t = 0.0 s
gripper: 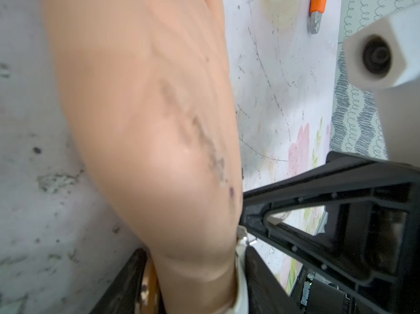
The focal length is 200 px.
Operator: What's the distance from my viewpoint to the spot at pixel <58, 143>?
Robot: 57 mm
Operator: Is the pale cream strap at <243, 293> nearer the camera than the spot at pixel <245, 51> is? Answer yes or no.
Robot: Yes
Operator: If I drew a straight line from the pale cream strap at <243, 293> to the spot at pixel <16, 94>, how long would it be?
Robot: 93 mm
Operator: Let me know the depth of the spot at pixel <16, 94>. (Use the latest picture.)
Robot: 49 mm
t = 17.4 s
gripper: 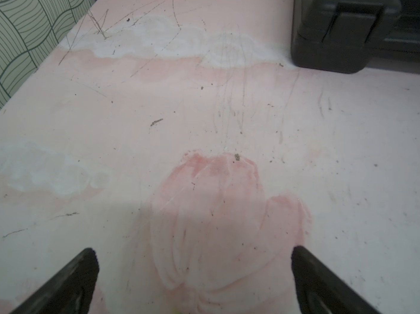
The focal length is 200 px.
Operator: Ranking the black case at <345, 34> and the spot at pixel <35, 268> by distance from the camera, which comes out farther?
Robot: The black case at <345, 34>
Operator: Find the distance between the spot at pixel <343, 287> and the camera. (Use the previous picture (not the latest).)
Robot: 110 mm
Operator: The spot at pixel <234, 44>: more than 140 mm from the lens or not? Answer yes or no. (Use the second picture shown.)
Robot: Yes
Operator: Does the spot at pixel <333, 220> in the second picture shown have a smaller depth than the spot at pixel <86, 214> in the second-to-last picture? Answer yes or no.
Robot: No
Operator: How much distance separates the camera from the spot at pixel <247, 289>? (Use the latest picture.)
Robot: 129 mm
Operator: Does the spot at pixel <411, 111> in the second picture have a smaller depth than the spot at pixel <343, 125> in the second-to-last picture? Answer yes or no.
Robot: Yes
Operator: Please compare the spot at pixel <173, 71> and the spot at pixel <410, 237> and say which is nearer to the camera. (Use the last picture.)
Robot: The spot at pixel <410, 237>
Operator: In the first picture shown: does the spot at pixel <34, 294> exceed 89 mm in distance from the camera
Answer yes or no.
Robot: No
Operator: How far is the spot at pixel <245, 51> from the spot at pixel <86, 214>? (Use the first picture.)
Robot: 129 mm
